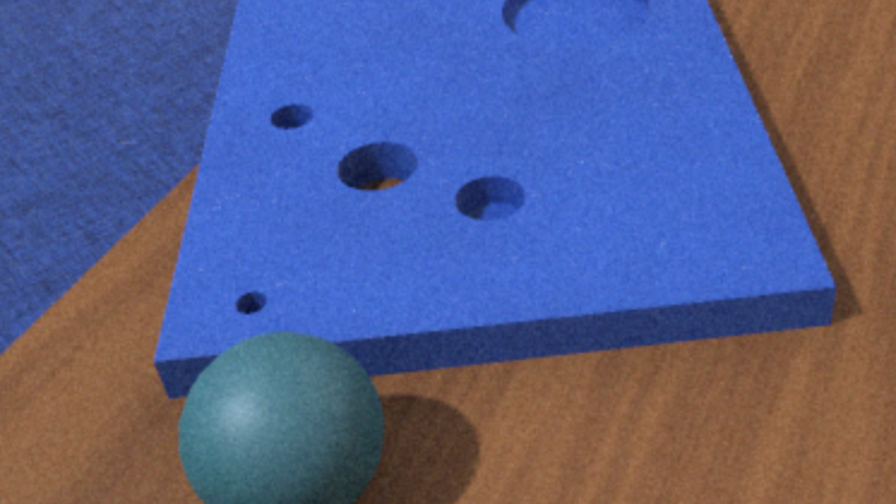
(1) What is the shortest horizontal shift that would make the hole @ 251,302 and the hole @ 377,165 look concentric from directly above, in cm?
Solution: 5.7
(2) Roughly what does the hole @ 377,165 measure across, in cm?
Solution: 2.2
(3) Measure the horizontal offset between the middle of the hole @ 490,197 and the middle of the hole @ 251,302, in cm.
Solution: 6.6
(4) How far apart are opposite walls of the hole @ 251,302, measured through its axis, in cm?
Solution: 0.8
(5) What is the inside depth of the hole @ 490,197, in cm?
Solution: 0.9
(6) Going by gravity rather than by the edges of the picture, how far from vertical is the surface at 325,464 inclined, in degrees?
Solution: 21
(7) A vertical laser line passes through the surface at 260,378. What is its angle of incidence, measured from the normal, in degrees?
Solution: 9
